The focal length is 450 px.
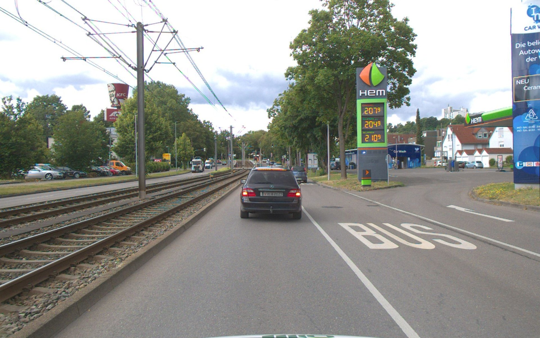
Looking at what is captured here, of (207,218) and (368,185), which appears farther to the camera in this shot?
(368,185)

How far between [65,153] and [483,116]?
156ft

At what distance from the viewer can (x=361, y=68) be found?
3131cm

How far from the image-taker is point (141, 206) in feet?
51.1

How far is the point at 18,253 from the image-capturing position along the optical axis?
773 centimetres

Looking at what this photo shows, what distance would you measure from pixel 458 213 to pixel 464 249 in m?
6.21

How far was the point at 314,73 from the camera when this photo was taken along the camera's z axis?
3433 cm

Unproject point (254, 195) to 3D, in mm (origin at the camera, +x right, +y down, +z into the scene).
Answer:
(-524, 747, 12139)

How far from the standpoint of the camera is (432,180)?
31959 millimetres

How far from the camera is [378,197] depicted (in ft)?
73.1

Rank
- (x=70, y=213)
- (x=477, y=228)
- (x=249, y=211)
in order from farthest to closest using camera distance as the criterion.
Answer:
1. (x=70, y=213)
2. (x=249, y=211)
3. (x=477, y=228)

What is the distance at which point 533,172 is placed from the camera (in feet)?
61.2

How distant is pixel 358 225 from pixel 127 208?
8277 millimetres

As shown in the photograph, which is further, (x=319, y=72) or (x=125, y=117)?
(x=125, y=117)

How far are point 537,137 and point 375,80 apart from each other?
1388 centimetres

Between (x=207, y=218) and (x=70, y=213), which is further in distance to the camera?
(x=70, y=213)

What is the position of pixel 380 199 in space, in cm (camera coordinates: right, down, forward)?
(483, 146, 2063)

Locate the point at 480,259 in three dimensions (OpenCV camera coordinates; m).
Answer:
(3.49, 1.50, 7.69)

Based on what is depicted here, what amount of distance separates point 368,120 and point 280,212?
2048 cm

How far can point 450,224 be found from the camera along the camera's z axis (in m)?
12.1

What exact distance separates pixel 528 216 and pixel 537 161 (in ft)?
21.7

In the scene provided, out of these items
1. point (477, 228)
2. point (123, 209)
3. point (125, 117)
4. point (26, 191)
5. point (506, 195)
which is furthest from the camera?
point (125, 117)

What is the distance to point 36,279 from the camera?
216 inches
